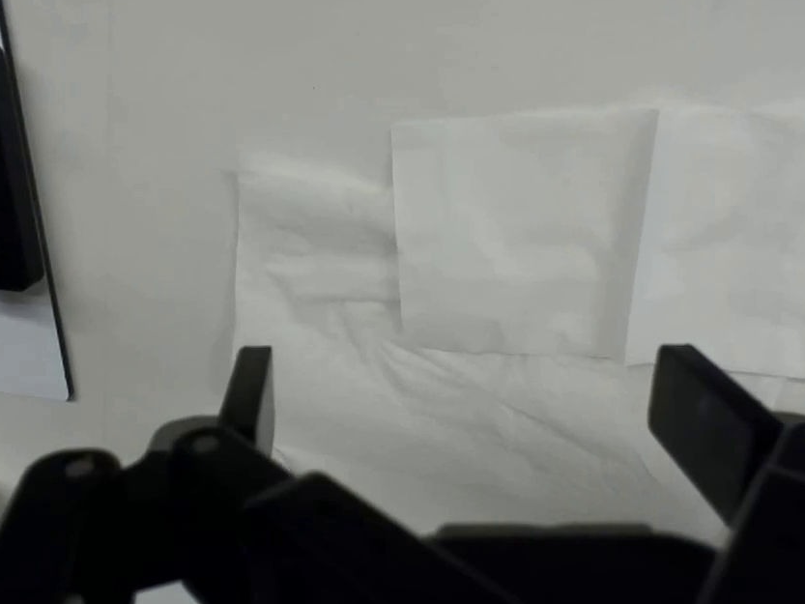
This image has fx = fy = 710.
estimated width of the napkin @ (523, 238) - 12 cm
